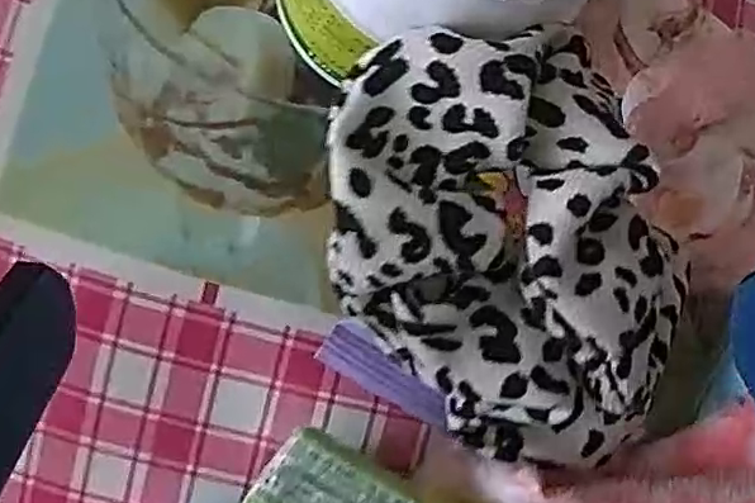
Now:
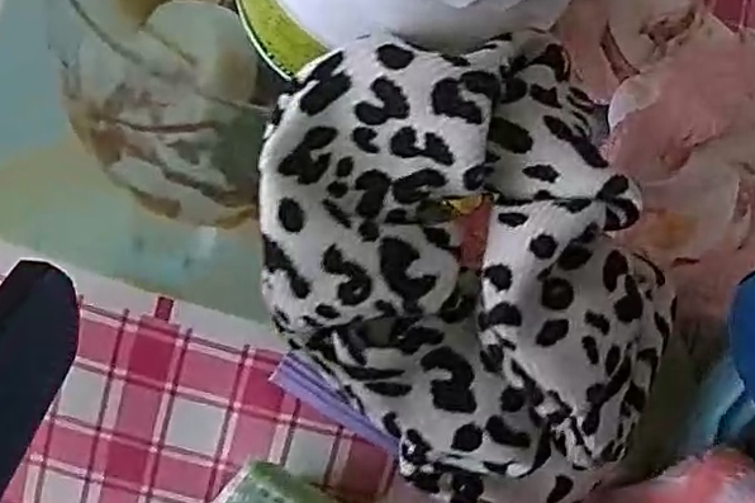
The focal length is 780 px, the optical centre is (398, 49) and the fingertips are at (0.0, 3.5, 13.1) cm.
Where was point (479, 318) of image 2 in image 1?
[523, 275]
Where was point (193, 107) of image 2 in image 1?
[235, 105]
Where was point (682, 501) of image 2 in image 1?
[700, 452]
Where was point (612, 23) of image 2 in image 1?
[623, 22]
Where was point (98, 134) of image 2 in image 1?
[146, 131]
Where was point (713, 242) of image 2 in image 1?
[720, 220]
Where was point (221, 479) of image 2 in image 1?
[263, 455]
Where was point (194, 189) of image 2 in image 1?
[237, 181]
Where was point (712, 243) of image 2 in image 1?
[719, 221]
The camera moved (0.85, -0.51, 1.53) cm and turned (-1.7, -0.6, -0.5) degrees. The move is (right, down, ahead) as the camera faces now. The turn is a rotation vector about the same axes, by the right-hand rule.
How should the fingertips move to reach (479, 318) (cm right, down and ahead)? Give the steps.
Match in image 1: (523, 275)
Lens distortion: small
With the camera's turn undone = (523, 275) rotated by (1.7, 0.6, 0.5) degrees = (528, 252)
Shift in y = 252 - 318 = -66 px
Pixels from centre = 252 - 49 = 203 px
Depth = (focal length · move down - pixels from centre · move ahead) / shift = (780 · (-0.51) - 203 · 1.53) / (-66) = (-397.8 - 310.59) / (-66) = -708.39 / (-66) = 10.7 cm
Right of the camera ≈ 1.2 cm
Down from the camera ≈ 3.9 cm
From the fingertips = (right, down, depth) - fingertips = (1.2, 3.9, 10.7) - (0.0, 3.5, 13.1) = (1.2, 0.4, -2.4) cm
Would the fingertips close on that exact spot? yes
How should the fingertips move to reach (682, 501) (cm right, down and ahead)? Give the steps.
Match in image 1: (700, 452)
Lens distortion: too large to triangulate
Depth ≈ 11.5 cm
Right of the camera ≈ 5.0 cm
Down from the camera ≈ 8.0 cm
From the fingertips = (right, down, depth) - fingertips = (5.0, 8.0, 11.5) - (0.0, 3.5, 13.1) = (5.0, 4.5, -1.6) cm
Would the fingertips close on that exact spot? no
